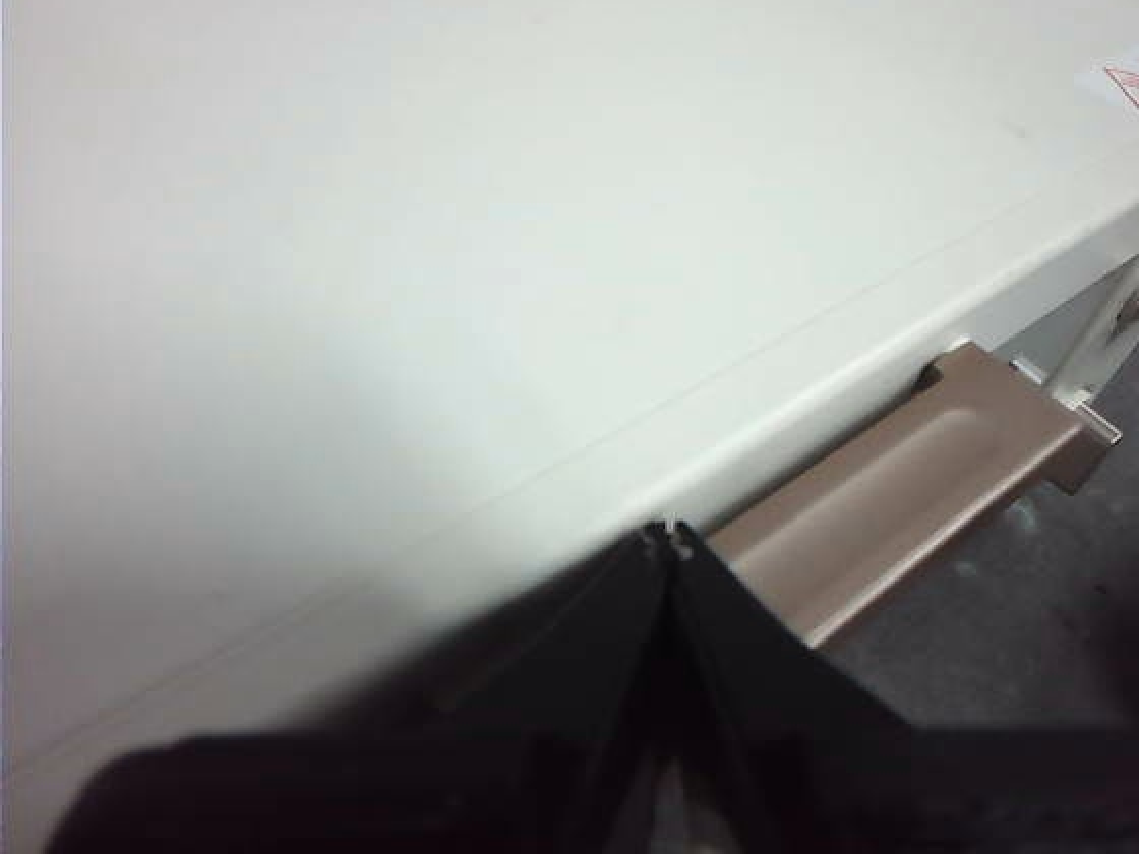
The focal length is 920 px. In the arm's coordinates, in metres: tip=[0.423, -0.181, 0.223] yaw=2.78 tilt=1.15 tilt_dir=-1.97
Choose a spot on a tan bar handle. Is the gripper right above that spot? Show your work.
Tan bar handle: pixel (916, 489)
Spot straight below the gripper: (669, 614)
Error right in the image ≈ 0.044 m
Error up in the image ≈ 0.033 m
Image right, in the arm's axes = (cos(yaw), sin(yaw)) = (cos(2.78), sin(2.78)) = (-0.935, 0.354)
Image up, in the arm's axes = (-sin(yaw), cos(yaw)) = (-0.354, -0.935)
Move = error right * image right + error up * image up = 0.044 * (-0.935, 0.354) + 0.033 * (-0.354, -0.935) = (-0.053, -0.015) m
Goal = tip + move = (0.423, -0.181) + (-0.053, -0.015) = (0.370, -0.196) m
Length of the move = sqrt((-0.053)^2 + (-0.015)^2) = 0.055 m
Lined up (within 0.02 m)? 0.055 >= 0.02, so no
